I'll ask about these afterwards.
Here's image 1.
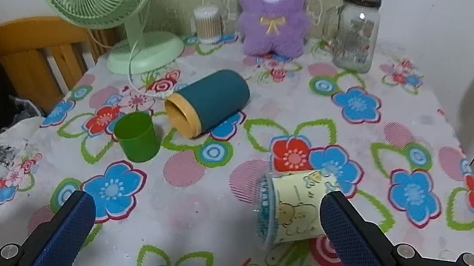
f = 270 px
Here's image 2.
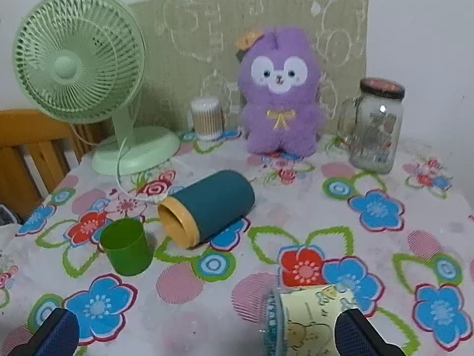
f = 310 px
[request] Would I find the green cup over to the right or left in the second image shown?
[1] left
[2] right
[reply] 1
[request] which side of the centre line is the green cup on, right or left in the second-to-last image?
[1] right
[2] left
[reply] 2
